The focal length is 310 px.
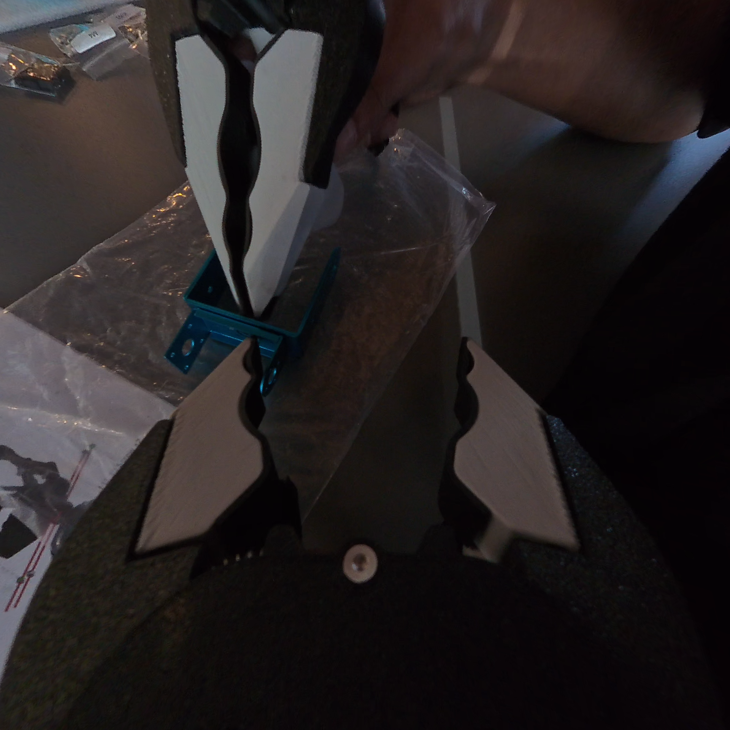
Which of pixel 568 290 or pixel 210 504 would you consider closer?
pixel 210 504

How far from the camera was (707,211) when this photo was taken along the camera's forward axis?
0.137 meters

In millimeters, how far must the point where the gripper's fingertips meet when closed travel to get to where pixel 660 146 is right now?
366

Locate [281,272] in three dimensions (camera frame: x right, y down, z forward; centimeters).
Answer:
(-3.6, -4.0, 13.3)

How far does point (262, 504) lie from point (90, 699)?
3.4cm

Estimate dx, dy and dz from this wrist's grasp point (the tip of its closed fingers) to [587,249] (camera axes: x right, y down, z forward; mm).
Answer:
(163, -70, 72)

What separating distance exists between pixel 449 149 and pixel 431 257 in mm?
114

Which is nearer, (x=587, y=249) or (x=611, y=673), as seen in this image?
(x=611, y=673)

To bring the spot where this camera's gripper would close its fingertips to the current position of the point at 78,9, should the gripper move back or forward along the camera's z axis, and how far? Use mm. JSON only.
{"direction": "forward", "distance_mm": 87}

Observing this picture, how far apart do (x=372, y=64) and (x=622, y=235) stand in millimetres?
238

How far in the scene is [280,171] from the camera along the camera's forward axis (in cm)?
11.2

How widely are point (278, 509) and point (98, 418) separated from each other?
0.091 m

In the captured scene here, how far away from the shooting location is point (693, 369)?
0.373 feet

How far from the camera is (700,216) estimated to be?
5.50 inches

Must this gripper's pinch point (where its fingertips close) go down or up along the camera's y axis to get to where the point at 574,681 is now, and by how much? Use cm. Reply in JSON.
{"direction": "down", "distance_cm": 5.6}

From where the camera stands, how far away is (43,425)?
5.28 inches

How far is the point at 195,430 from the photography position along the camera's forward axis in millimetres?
82

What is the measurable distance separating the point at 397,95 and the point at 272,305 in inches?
4.54

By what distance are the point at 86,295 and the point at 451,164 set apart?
0.257 m

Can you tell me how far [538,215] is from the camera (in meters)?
0.231

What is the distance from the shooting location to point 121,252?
17.1cm

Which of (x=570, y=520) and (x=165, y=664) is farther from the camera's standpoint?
(x=570, y=520)

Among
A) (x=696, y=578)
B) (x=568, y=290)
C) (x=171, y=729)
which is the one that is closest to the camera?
(x=171, y=729)

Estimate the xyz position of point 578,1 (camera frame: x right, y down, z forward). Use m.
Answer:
(0.126, -0.214, 0.181)

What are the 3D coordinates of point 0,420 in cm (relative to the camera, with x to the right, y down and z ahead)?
(-15.8, 2.4, 13.2)

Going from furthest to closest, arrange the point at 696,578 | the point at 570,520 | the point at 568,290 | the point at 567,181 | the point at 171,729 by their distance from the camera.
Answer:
1. the point at 567,181
2. the point at 568,290
3. the point at 696,578
4. the point at 570,520
5. the point at 171,729

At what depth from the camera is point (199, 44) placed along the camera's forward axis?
11.0cm
